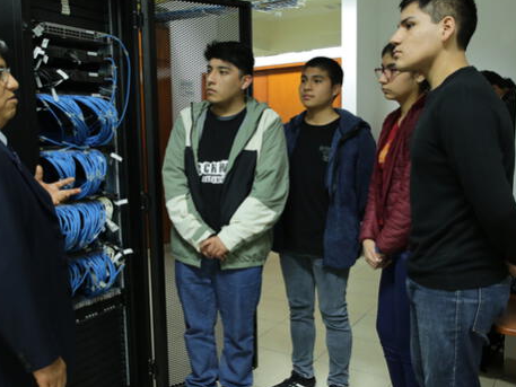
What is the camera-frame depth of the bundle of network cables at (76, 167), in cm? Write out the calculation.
Edge pixels: (40, 163), (108, 163)
Real span across the view: about 26.2 cm
Span in the image = 108 - 40 = 68 px
Focal length: about 510 px
Distance = focal length * real span / span in the image = 510 * 26.2 / 68 = 196.5 cm
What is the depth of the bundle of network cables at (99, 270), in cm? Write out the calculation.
Edge pixels: (68, 265), (124, 265)
Real span across the view: about 22.1 cm
Span in the image = 124 - 68 = 56 px
Distance = focal length * real span / span in the image = 510 * 22.1 / 56 = 201.3 cm
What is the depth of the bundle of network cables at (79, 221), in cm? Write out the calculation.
Edge pixels: (58, 220), (111, 210)
Real span across the view: about 20.6 cm
Span in the image = sqrt((111 - 58)^2 + (220 - 210)^2) = 54 px
Distance = focal length * real span / span in the image = 510 * 20.6 / 54 = 194.6 cm
